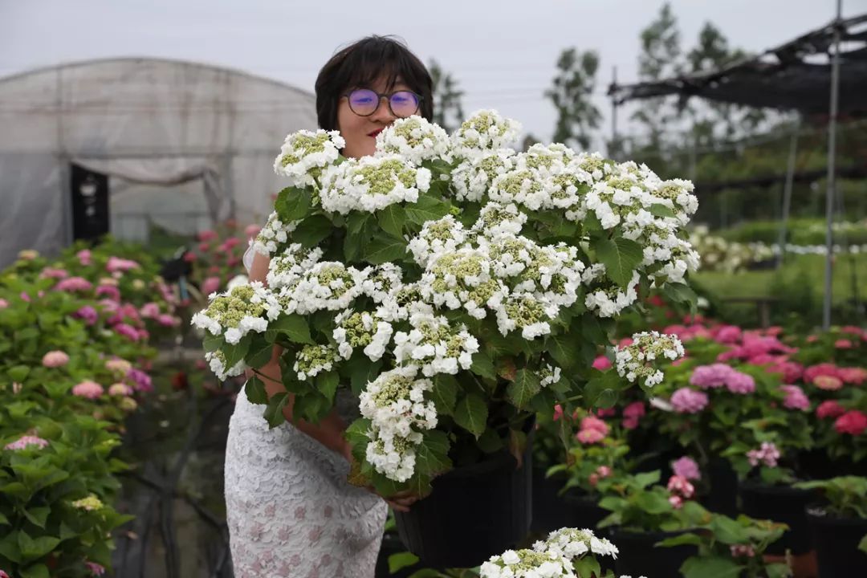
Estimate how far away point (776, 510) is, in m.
3.795
